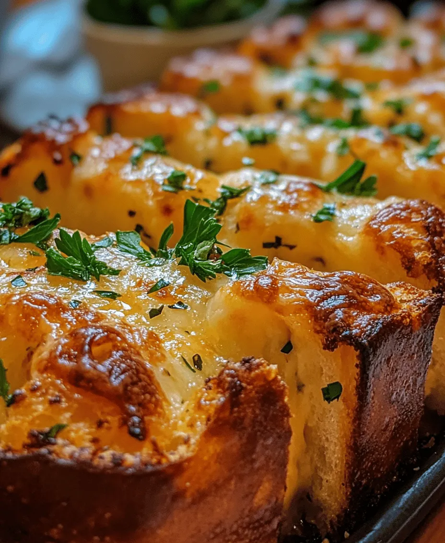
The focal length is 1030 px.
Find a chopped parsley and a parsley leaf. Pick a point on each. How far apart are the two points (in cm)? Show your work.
Chopped parsley: pixel (75, 259), depth: about 28.5 cm
Parsley leaf: pixel (206, 249), depth: about 29.0 cm
Gap across the image: about 3.6 cm
Depth gap = 29.0 - 28.5 = 0.5 cm
Straight-line distance = sqrt(gap across the image^2 + depth gap^2) = sqrt(3.6^2 + 0.5^2) = 3.6 cm
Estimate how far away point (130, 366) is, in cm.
25.7
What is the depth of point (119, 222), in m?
0.33
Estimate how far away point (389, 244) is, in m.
0.30
